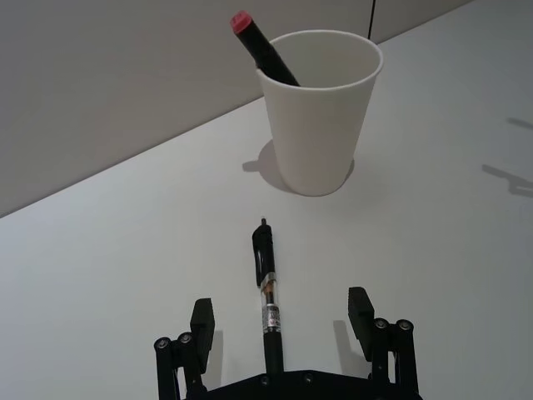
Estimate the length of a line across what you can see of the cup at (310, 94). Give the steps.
Real size ≈ 12.5 cm
Edge pixels: (284, 180), (331, 31)
Size in the image = sqrt((331 - 284)^2 + (180 - 31)^2) = 156 px
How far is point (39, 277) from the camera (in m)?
0.251
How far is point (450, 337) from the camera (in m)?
0.211
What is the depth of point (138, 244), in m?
0.268
